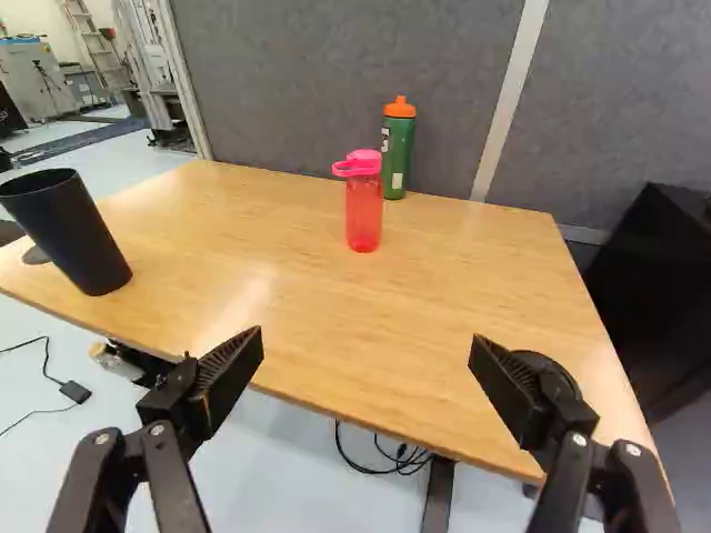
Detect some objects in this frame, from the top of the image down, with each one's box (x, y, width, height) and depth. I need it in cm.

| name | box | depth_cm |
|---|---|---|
| ladder | [58, 0, 73, 99] | 525.7 |
| green bottle | [381, 95, 34, 105] | 57.6 |
| pink water bottle | [332, 149, 51, 103] | 41.3 |
| black power adapter | [60, 380, 32, 24] | 95.7 |

